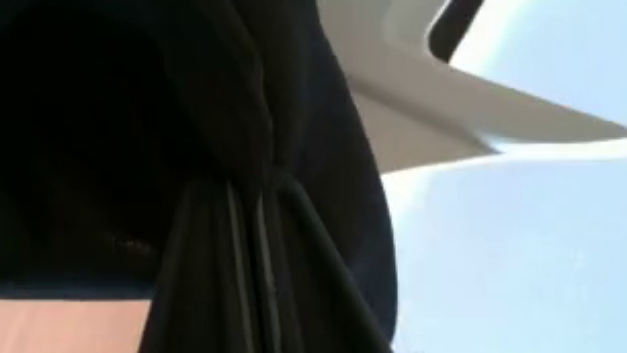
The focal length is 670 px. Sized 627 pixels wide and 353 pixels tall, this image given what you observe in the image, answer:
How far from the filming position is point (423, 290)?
21.72 inches

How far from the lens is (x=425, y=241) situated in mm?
563

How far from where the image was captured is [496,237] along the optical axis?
1.727ft

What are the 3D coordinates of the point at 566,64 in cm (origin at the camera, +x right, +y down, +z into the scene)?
(18.2, -8.1, 53.3)

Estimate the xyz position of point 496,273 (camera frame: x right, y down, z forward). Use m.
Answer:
(0.133, 0.073, 0.518)

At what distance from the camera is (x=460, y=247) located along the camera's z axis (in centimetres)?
54.2

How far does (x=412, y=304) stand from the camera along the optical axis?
552mm

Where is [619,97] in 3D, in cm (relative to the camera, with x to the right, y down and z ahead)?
(20.7, -5.3, 50.3)

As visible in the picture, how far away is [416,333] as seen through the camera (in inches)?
21.35

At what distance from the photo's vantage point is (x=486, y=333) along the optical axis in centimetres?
50.8

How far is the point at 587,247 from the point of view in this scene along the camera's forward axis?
0.48 meters

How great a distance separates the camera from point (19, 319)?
54.6 cm

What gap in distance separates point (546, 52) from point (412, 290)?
208 millimetres
